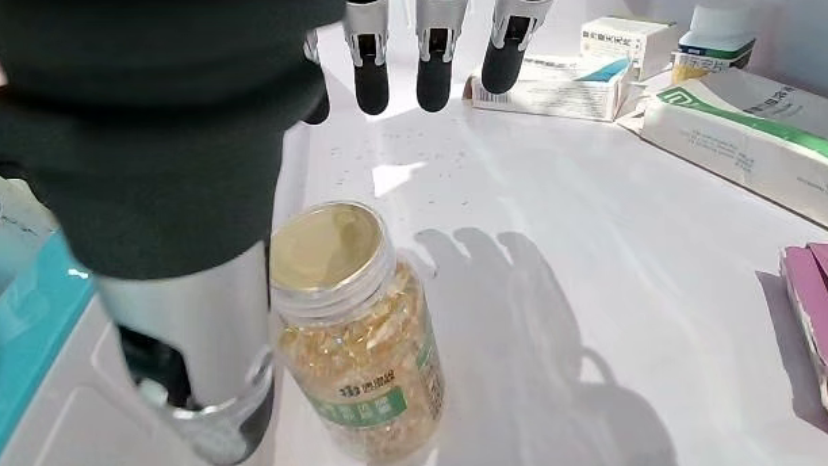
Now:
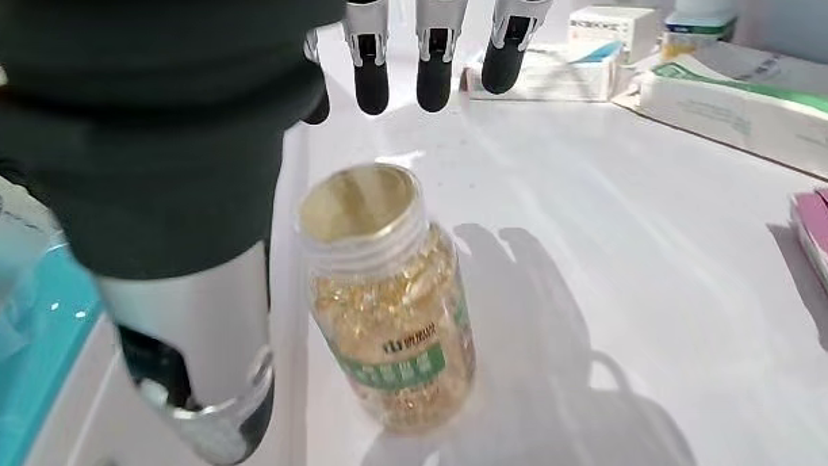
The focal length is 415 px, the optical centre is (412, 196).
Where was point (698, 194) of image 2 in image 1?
[691, 232]
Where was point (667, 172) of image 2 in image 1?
[663, 205]
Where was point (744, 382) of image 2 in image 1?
[709, 442]
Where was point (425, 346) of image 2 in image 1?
[384, 390]
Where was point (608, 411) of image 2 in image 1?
[569, 458]
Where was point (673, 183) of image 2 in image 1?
[666, 218]
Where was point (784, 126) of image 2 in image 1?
[786, 168]
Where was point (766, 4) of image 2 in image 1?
[785, 31]
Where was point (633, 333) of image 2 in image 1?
[605, 378]
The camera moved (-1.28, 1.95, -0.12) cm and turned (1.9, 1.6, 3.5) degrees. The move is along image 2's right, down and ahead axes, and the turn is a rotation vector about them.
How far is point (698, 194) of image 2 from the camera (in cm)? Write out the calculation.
In image 1: (691, 232)
Lens distortion: small
With the camera's turn undone = (691, 232) rotated by (-1.9, -1.6, -3.5) degrees = (677, 229)
Parallax in y = 229 - 194 = 35 px
Pixels from centre = 229 - 196 = 33 px
Depth = (focal length × move down - pixels from centre × move ahead) / parallax = (415 × 1.95 - 33 × (-0.12)) / 35 = (809.25 - (-3.96)) / 35 = 813.21 / 35 = 23.2 cm
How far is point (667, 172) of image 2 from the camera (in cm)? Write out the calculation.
In image 1: (663, 205)
Lens distortion: small
With the camera's turn undone = (663, 205) rotated by (-1.9, -1.6, -3.5) degrees = (648, 204)
Parallax in y = 204 - 172 = 32 px
Pixels from centre = 204 - 196 = 8 px
Depth = (focal length × move down - pixels from centre × move ahead) / parallax = (415 × 1.95 - 8 × (-0.12)) / 32 = (809.25 - (-0.96)) / 32 = 810.21 / 32 = 25.3 cm
